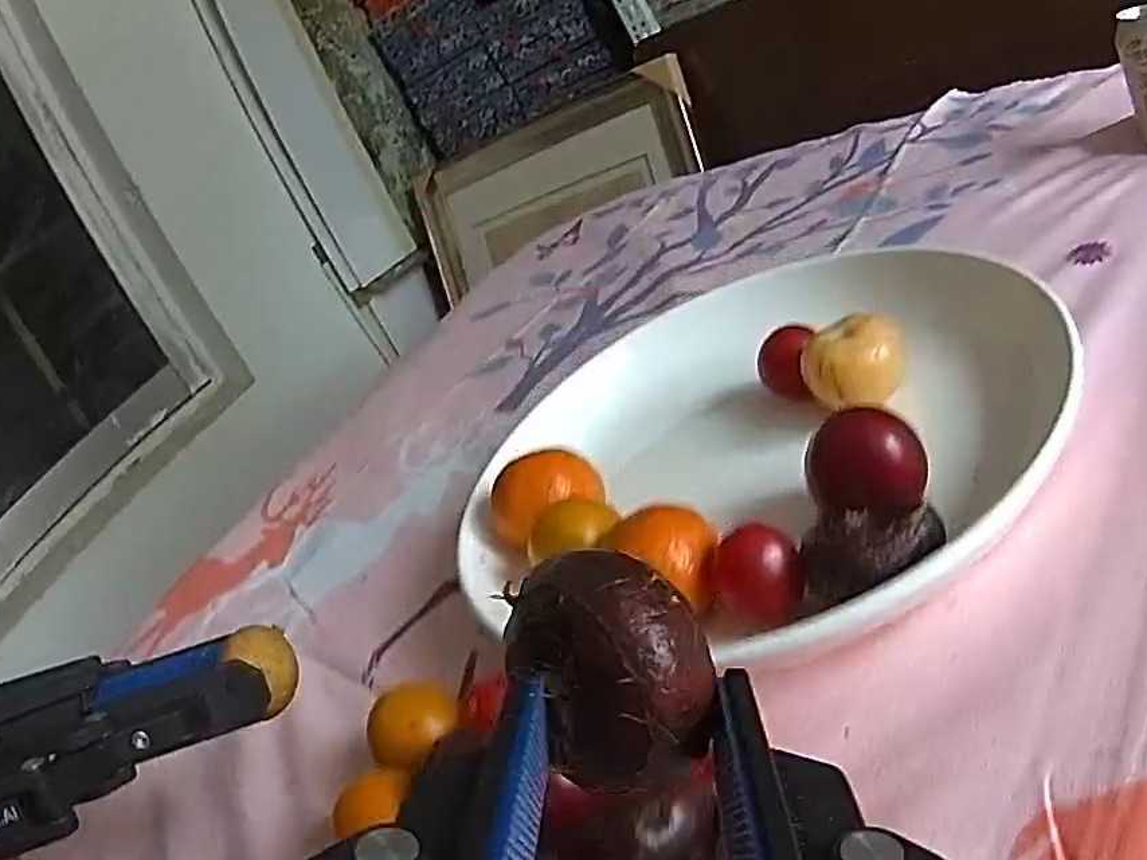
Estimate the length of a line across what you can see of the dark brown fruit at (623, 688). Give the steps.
Actual size ≈ 3.6 cm
Opposite edges: (559, 553), (665, 775)
Apparent size = sqrt((665 - 559)^2 + (775 - 553)^2) = 246 px
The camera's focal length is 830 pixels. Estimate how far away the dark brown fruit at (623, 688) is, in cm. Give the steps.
Distance from the camera = focal length * actual size / apparent size = 830 * 3.6 / 246 = 12.1 cm
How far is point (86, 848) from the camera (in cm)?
32.0
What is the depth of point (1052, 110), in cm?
54.0
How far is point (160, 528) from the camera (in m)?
1.256
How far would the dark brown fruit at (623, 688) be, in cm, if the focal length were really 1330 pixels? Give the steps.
Distance from the camera = focal length * actual size / apparent size = 1330 * 3.6 / 246 = 19.5 cm
